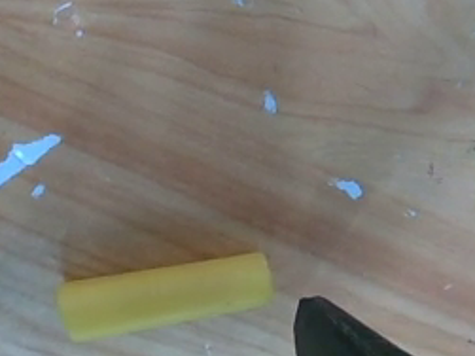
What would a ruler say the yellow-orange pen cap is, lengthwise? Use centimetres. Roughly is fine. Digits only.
4

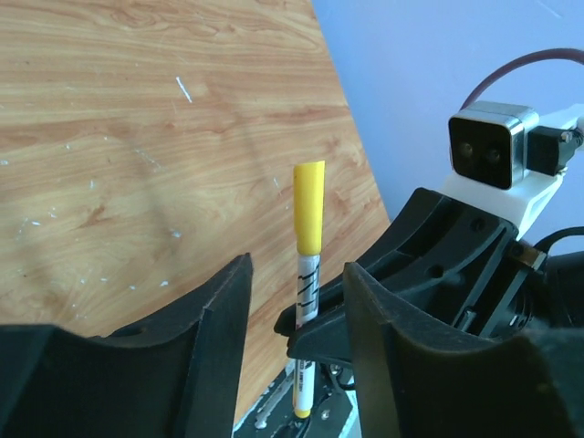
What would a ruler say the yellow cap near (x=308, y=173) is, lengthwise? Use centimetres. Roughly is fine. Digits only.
4

